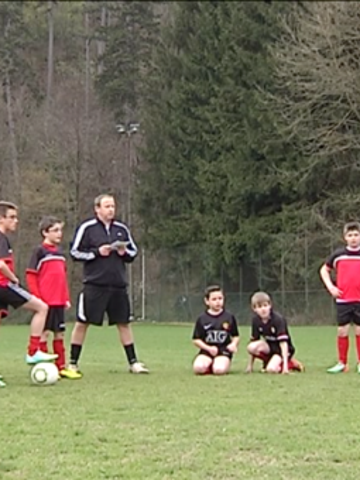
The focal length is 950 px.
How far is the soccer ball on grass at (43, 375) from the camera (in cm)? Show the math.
Opposite edges: (29, 376), (60, 376)
Real span ≈ 30.2 cm
Apparent span = 60 - 29 = 31 px
Distance from the camera = focal length * real span / apparent span = 950 * 30.2 / 31 = 925.5 cm
